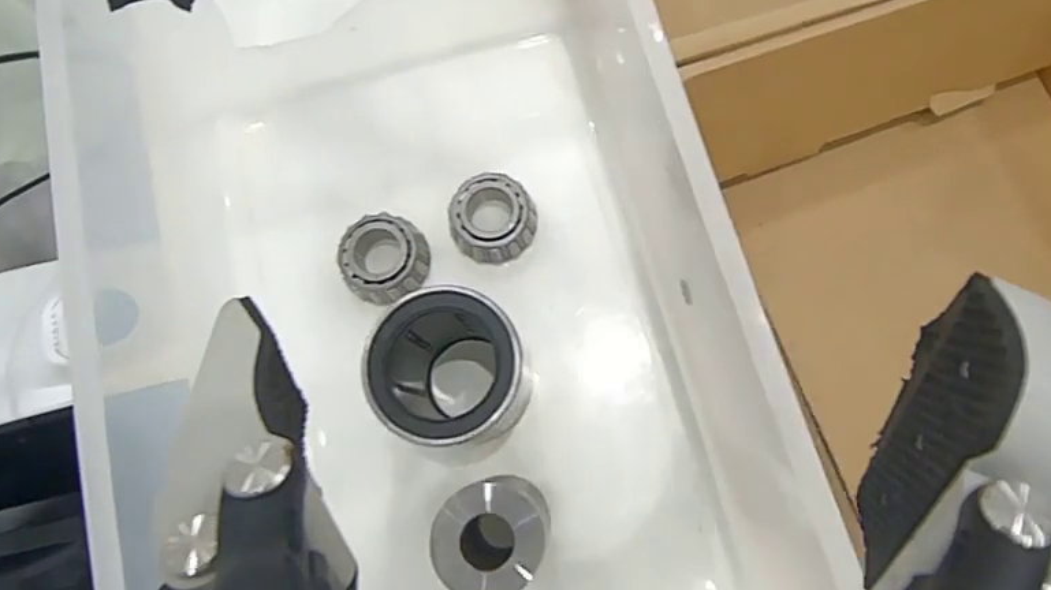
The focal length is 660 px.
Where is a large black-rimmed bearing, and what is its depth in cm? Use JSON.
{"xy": [436, 362], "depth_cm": 24.9}
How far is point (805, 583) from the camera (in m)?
0.19
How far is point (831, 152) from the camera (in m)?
0.30
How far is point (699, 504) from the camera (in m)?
0.27
